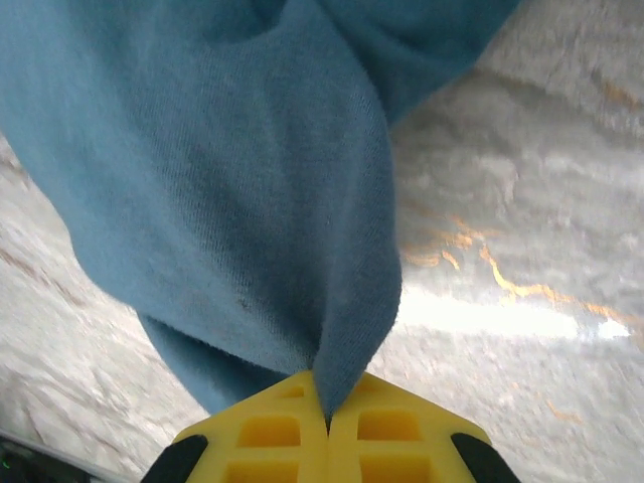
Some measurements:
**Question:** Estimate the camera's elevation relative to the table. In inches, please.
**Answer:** 6.3 inches

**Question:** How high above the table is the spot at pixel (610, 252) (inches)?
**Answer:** 0.0 inches

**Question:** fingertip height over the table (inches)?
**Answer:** 3.5 inches

